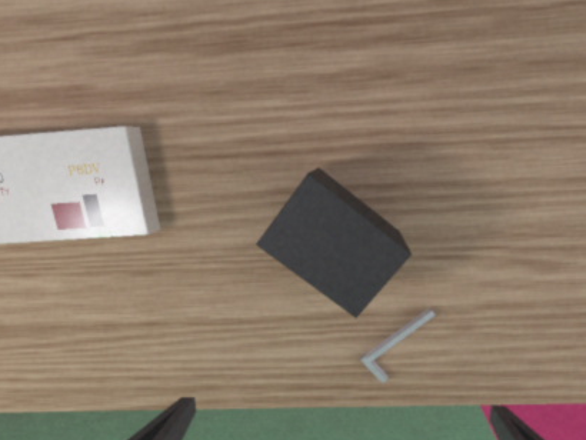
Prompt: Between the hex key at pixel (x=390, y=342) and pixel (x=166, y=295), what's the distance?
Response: about 20.8 cm

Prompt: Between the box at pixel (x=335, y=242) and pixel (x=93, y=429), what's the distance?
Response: about 90.9 cm

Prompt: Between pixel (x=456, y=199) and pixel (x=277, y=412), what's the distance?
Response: about 73.6 cm

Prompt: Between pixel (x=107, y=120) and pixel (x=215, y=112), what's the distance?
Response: about 8.9 cm

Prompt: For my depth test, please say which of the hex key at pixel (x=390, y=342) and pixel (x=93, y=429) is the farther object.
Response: pixel (x=93, y=429)

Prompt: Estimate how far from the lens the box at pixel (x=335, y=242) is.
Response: about 24.9 cm

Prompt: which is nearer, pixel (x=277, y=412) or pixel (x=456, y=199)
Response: pixel (x=456, y=199)

